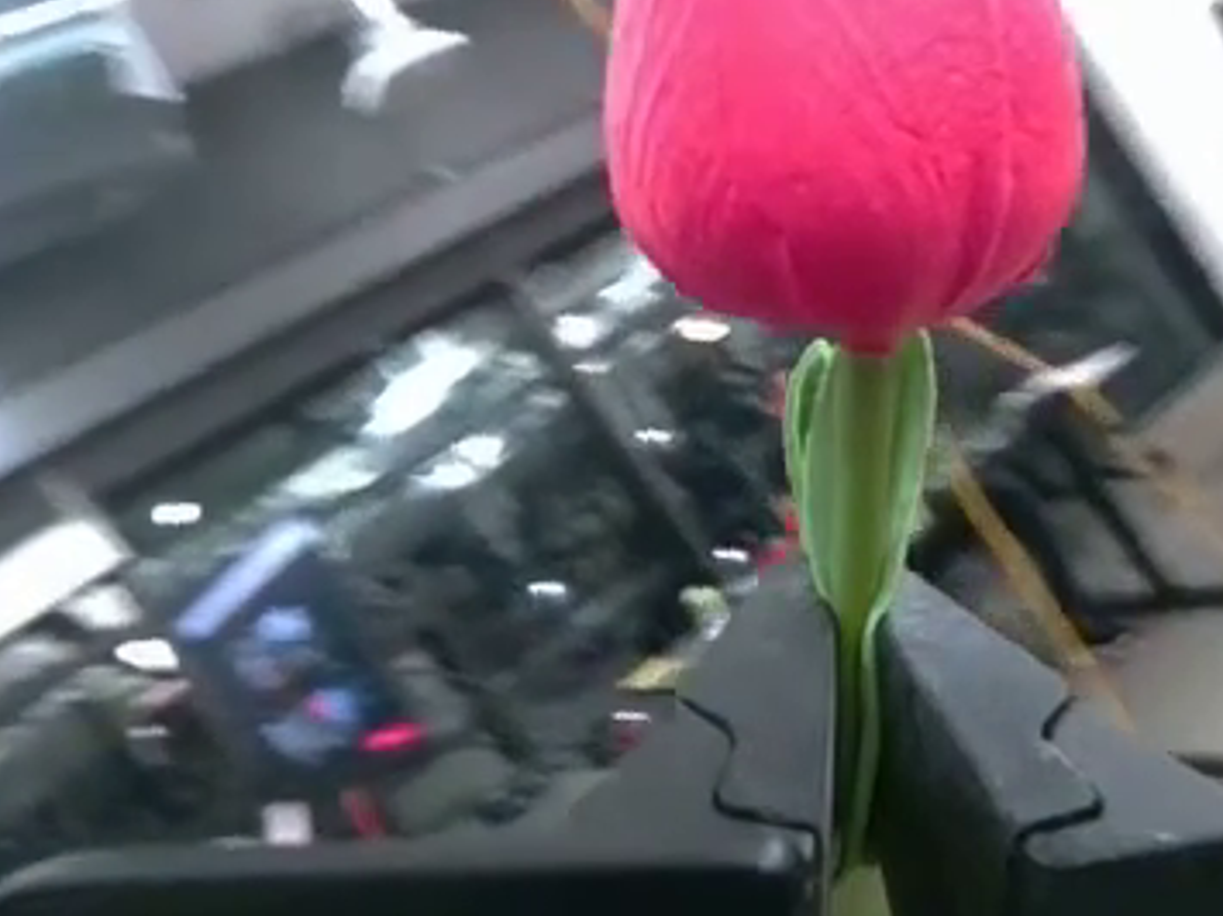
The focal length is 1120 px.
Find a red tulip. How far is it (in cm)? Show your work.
Pixel: (842, 60)
Edge pixels: (611, 68), (1076, 68)
Apparent size = 1076 - 611 = 465 px
Real size ≈ 3.6 cm
Depth = focal length × real size / apparent size = 1120 × 3.6 / 465 = 8.7 cm
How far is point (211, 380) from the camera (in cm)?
330.2
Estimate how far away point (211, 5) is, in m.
3.070
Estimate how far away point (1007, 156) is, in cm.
8.3
